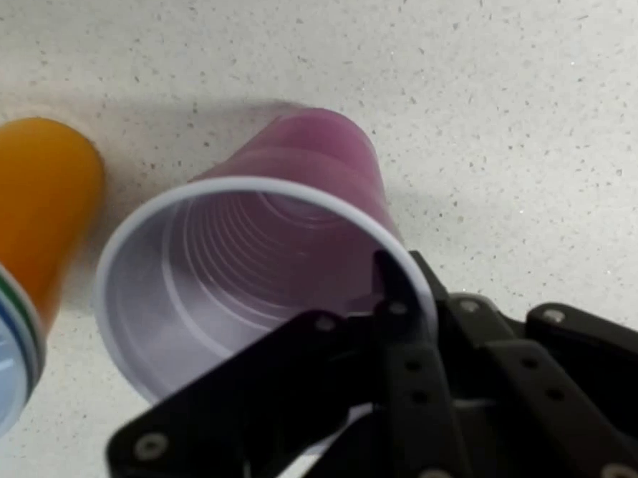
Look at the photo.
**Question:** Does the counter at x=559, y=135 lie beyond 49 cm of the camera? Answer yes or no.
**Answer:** No.

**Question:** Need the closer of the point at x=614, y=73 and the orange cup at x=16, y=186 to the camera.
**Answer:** orange cup at x=16, y=186

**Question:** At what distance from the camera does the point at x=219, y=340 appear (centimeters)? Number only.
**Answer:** 17.1

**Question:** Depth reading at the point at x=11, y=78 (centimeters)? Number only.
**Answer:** 23.2

